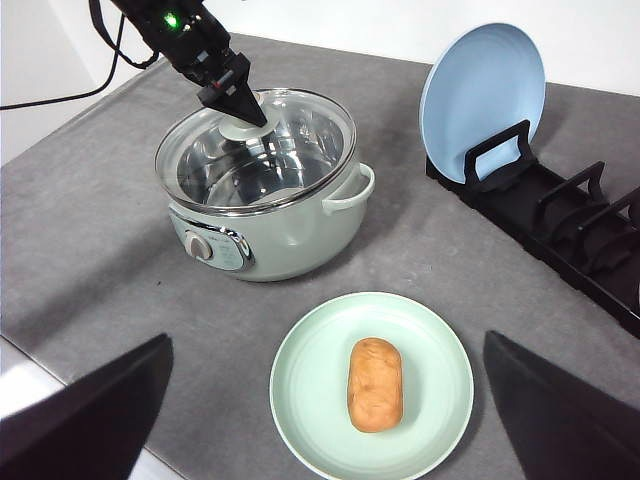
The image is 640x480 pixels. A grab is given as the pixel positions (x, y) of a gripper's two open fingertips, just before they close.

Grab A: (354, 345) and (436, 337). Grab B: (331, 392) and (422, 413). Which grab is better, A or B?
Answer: B

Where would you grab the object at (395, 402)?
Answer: [[338, 386], [413, 390]]

